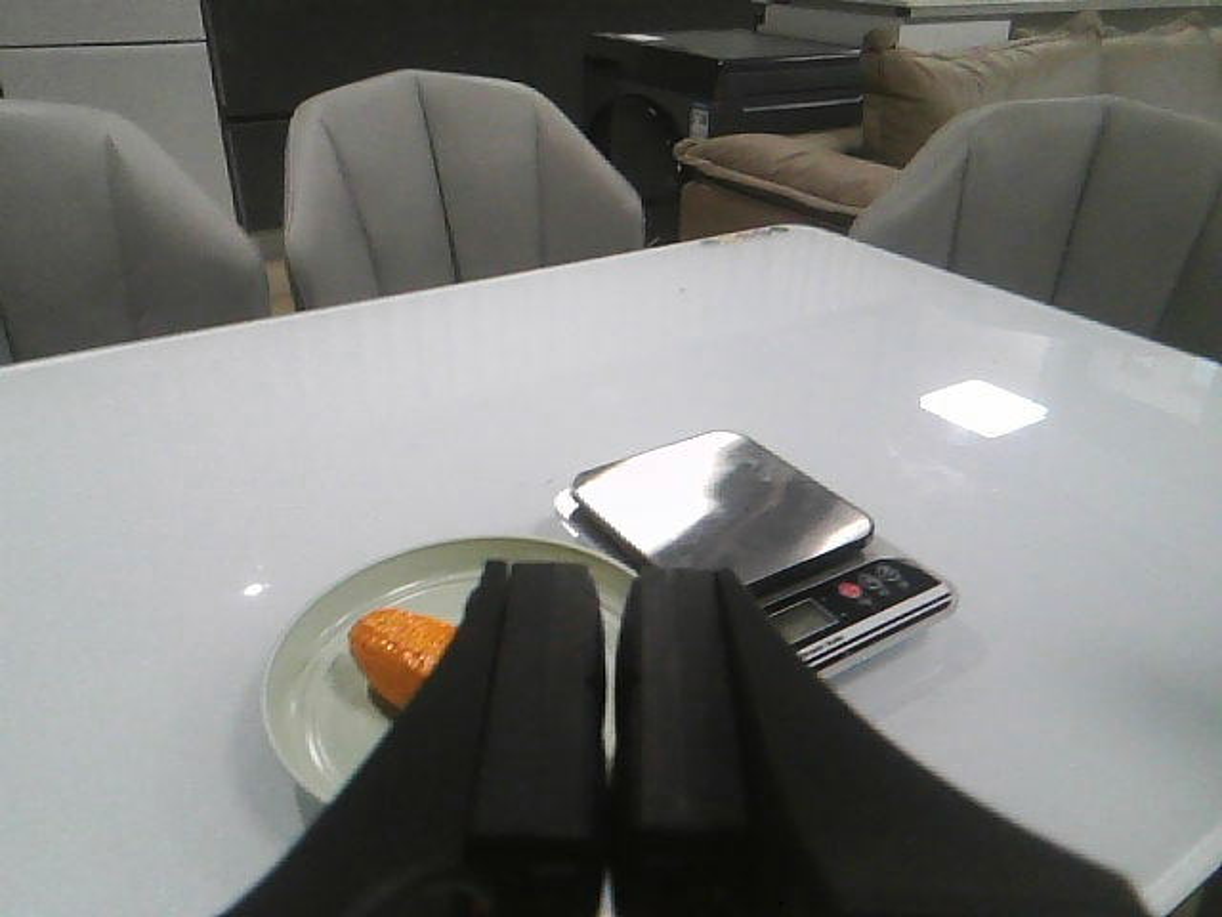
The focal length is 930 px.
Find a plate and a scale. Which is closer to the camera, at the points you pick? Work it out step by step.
Plate: pixel (325, 725), depth: about 42.4 cm
Scale: pixel (711, 501), depth: about 54.9 cm
Comparison: 42.4 < 54.9
Closer: plate
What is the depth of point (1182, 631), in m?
0.513
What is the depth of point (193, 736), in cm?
43.2
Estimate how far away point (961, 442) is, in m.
0.699
